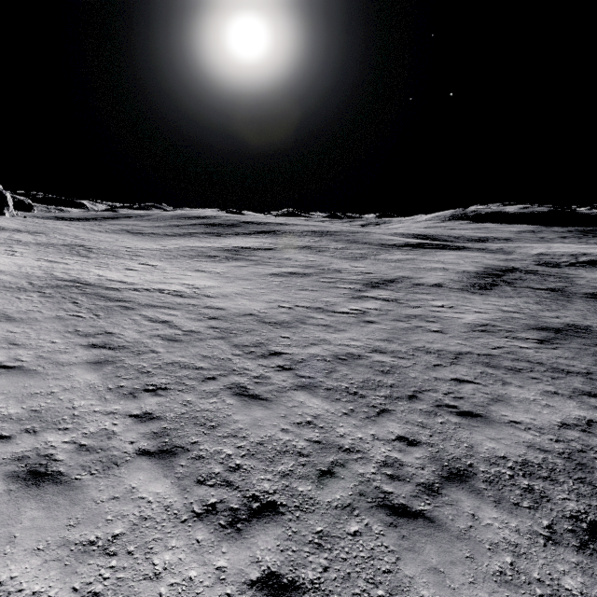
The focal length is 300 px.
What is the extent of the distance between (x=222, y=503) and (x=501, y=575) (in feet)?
14.2

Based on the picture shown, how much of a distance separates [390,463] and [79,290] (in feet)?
51.3

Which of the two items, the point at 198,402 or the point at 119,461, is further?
the point at 198,402

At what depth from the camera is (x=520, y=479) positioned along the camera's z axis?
6.16 metres

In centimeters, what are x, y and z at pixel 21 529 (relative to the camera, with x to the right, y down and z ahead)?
(-371, 310, 400)

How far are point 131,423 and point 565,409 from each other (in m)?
11.7

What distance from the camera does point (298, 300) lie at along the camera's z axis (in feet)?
58.1

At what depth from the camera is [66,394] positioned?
22.2 ft

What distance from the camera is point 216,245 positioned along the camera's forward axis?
4325 centimetres

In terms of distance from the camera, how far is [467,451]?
6.78 meters

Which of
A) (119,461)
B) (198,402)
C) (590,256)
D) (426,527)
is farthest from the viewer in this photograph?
(590,256)

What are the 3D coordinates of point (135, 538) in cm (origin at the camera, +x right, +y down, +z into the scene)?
(-227, 335, 417)

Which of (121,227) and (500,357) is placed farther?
(121,227)

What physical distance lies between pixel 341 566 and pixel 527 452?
540 centimetres

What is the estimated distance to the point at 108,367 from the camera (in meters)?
8.18

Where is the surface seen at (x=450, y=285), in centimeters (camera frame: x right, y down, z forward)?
(1222, -102, 2406)

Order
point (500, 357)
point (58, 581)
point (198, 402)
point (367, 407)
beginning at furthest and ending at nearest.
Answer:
point (500, 357) → point (367, 407) → point (198, 402) → point (58, 581)

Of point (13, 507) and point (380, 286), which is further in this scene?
point (380, 286)

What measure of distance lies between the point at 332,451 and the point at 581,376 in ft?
34.7

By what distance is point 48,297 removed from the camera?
12961 millimetres

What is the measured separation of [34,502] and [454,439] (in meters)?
8.09

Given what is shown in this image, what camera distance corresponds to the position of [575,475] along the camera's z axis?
21.0 ft

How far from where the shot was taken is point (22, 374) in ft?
23.5
